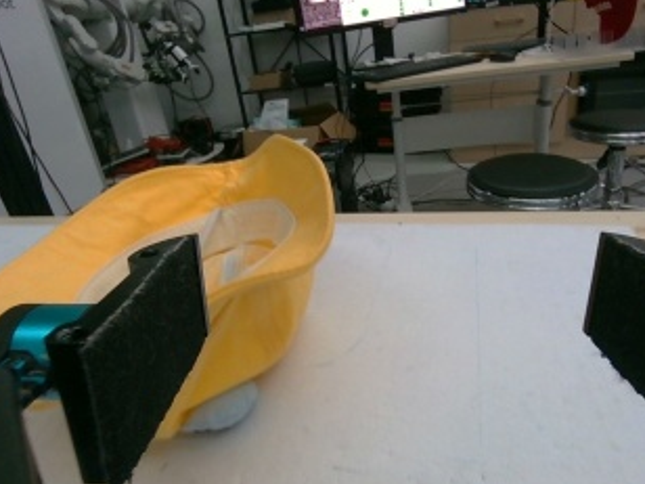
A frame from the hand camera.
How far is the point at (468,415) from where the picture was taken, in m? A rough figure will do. 0.2 meters
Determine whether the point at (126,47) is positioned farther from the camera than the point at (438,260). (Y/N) Y
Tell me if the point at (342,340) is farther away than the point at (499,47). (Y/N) N
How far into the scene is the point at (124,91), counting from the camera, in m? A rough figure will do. 2.9 meters
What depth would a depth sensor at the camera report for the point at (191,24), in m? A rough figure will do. 3.2 meters
